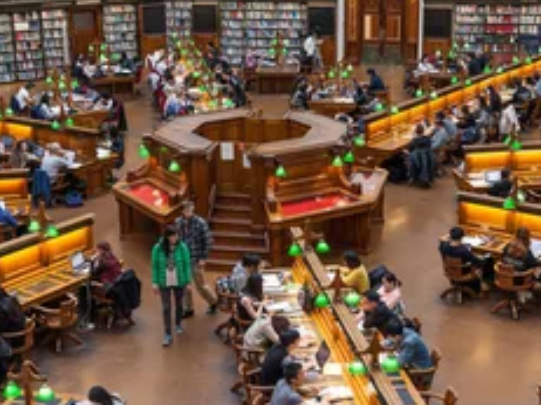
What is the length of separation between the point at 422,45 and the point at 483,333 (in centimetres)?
1497

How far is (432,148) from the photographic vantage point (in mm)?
16808

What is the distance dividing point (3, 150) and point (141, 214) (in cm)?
290

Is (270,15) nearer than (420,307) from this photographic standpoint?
No

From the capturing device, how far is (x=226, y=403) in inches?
400

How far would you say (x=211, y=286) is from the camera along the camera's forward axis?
42.3 feet

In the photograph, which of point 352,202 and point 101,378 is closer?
point 101,378

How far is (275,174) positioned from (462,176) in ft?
9.95

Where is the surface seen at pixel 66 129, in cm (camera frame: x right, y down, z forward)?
(-326, -116, 1646)

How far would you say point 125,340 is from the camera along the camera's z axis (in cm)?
1159

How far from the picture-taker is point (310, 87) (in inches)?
825

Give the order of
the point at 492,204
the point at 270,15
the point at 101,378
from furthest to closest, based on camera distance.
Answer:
the point at 270,15
the point at 492,204
the point at 101,378

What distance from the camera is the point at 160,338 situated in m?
11.6

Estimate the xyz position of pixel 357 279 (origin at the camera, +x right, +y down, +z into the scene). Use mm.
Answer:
(939, 838, 11092)

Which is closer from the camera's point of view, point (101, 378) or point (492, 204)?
point (101, 378)

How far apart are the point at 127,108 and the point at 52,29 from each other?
4149 millimetres

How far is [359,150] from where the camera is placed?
16.4m

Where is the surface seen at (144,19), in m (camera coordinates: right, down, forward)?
(-3.22, -4.65, 26.25)

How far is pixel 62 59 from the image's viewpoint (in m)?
25.5

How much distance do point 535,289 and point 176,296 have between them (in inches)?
169

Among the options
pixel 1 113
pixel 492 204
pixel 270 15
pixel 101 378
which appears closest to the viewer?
pixel 101 378

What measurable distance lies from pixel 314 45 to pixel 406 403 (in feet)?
56.6

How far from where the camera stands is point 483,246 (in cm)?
1244
